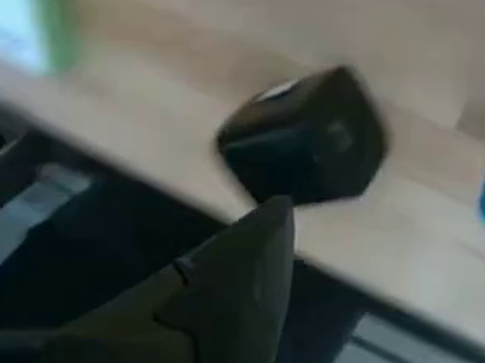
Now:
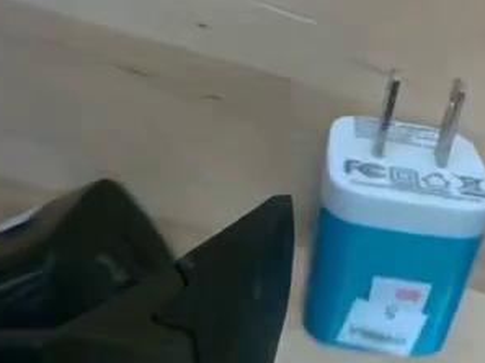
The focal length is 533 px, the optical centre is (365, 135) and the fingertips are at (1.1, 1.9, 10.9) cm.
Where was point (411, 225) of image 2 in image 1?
out of view
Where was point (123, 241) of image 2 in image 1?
[352, 115]
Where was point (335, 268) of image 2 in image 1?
out of view
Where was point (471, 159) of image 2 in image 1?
out of view
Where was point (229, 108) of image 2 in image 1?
[449, 18]
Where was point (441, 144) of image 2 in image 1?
out of view
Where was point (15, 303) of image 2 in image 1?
[277, 147]
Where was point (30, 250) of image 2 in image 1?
[288, 113]
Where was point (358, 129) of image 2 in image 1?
out of view
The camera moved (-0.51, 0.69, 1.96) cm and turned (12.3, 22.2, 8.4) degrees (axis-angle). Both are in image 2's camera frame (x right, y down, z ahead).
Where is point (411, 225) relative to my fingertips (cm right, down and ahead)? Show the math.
Match in image 1: out of view, so can't triangulate
Depth by eye ≈ 9.8 cm
Right of the camera = (x − centre x) × depth ÷ focal length = (411 − 365) × 9.8 ÷ 533 = 0.8 cm
Down from the camera = (y − centre y) × depth ÷ focal length = (225 − 135) × 9.8 ÷ 533 = 1.7 cm
Offset = (right, down, depth) − fingertips = (0.8, 1.7, 9.8) − (1.1, 1.9, 10.9) = (-0.3, -0.2, -1.1) cm
Between the fingers? yes
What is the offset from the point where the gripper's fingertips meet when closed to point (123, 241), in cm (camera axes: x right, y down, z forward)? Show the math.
Match in image 1: (352, 115)
Lens distortion: small, but there's too little parallax to triangulate reliably
Depth by eye ≈ 11.9 cm
Right of the camera = (x − centre x) × depth ÷ focal length = (123 − 365) × 11.9 ÷ 533 = -5.4 cm
Down from the camera = (y − centre y) × depth ÷ focal length = (241 − 135) × 11.9 ÷ 533 = 2.4 cm
Offset = (right, down, depth) − fingertips = (-5.4, 2.4, 11.9) − (1.1, 1.9, 10.9) = (-6.5, 0.5, 1.0) cm
Between the fingers? no
